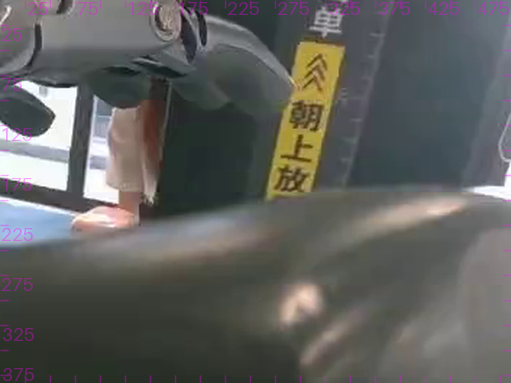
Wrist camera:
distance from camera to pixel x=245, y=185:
12.5 inches
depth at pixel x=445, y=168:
12.2 inches
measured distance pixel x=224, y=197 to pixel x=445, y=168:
4.1 inches
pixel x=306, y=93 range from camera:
12.1 inches
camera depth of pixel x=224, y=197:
12.5 inches
